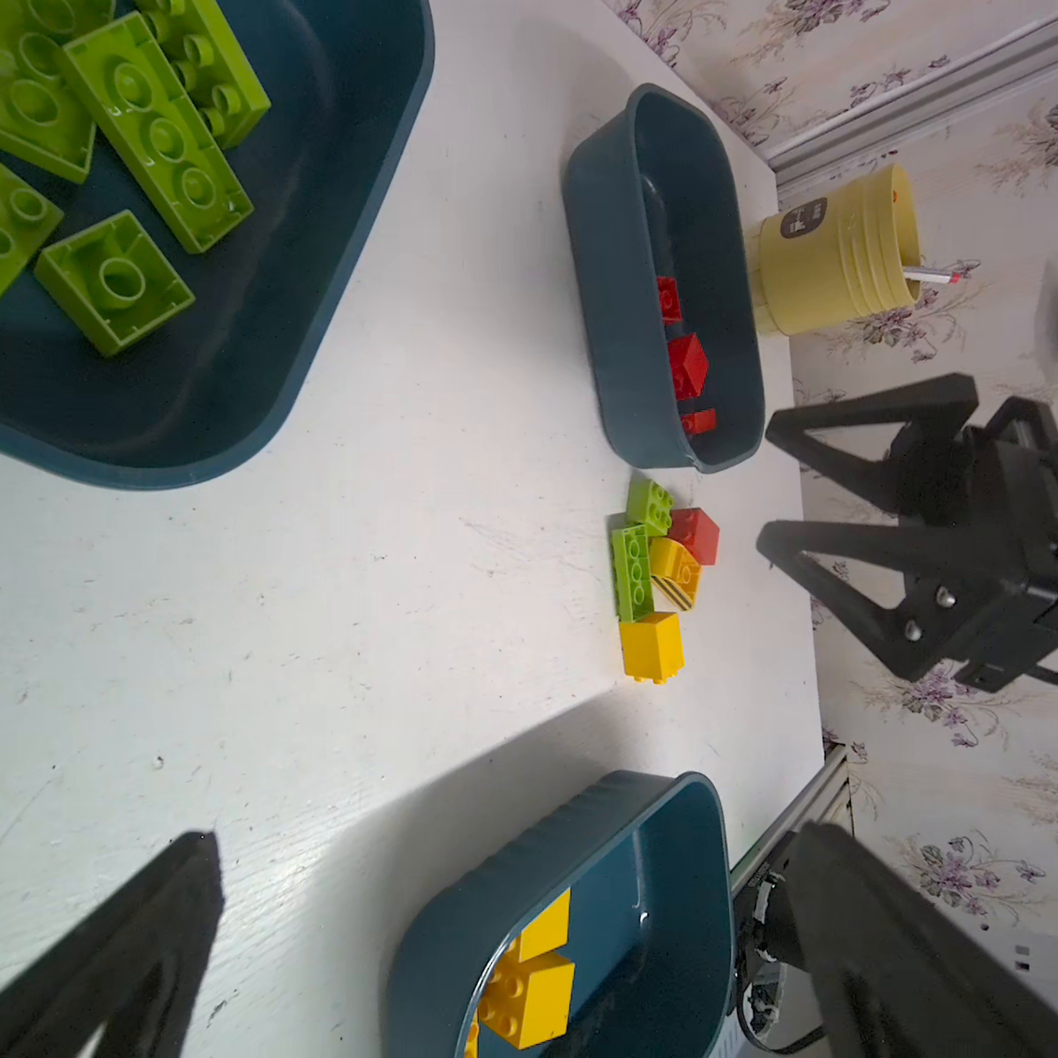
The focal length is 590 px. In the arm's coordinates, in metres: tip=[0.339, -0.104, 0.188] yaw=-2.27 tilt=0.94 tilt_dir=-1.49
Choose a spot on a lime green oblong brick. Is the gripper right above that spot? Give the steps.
Lime green oblong brick: pixel (115, 71)
Where the gripper would land: (167, 719)
Offset right in the picture ≈ -0.038 m
Offset up in the picture ≈ 0.204 m
Picture right, in the arm's axes = (cos(yaw), sin(yaw)) = (cos(-2.27), sin(-2.27)) = (-0.644, -0.765)
Picture up, in the arm's axes = (-sin(yaw), cos(yaw)) = (0.765, -0.644)
Move = offset right × picture right + offset up × picture up = -0.038 × (-0.644, -0.765) + 0.204 × (0.765, -0.644) = (0.181, -0.102) m
New position = tip + move = (0.339, -0.104) + (0.181, -0.102) = (0.520, -0.206) m
Distance to move = √(0.181² + (-0.102)²) = 0.208 m
Lined up (within 0.02 m)? 0.208 ≥ 0.02, so no
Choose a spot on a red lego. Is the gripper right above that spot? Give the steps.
Red lego: pixel (692, 526)
Where the gripper would land: (167, 719)
Offset right in the picture ≈ 0.365 m
Offset up in the picture ≈ 0.098 m
Picture right, in the arm's axes = (cos(yaw), sin(yaw)) = (cos(-2.27), sin(-2.27)) = (-0.644, -0.765)
Picture up, in the arm's axes = (-sin(yaw), cos(yaw)) = (0.765, -0.644)
Move = offset right × picture right + offset up × picture up = 0.365 × (-0.644, -0.765) + 0.098 × (0.765, -0.644) = (-0.160, -0.342) m
New position = tip + move = (0.339, -0.104) + (-0.160, -0.342) = (0.179, -0.446) m
Distance to move = √((-0.160)² + (-0.342)²) = 0.378 m
Lined up (within 0.02 m)? 0.378 ≥ 0.02, so no
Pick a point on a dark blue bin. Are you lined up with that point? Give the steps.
Dark blue bin: pixel (622, 185)
Where the gripper would land: (167, 719)
Offset right in the picture ≈ 0.219 m
Offset up in the picture ≈ 0.282 m
Picture right, in the arm's axes = (cos(yaw), sin(yaw)) = (cos(-2.27), sin(-2.27)) = (-0.644, -0.765)
Picture up, in the arm's axes = (-sin(yaw), cos(yaw)) = (0.765, -0.644)
Move = offset right × picture right + offset up × picture up = 0.219 × (-0.644, -0.765) + 0.282 × (0.765, -0.644) = (0.075, -0.349) m
New position = tip + move = (0.339, -0.104) + (0.075, -0.349) = (0.414, -0.453) m
Distance to move = √(0.075² + (-0.349)²) = 0.357 m
Lined up (within 0.02 m)? 0.357 ≥ 0.02, so no
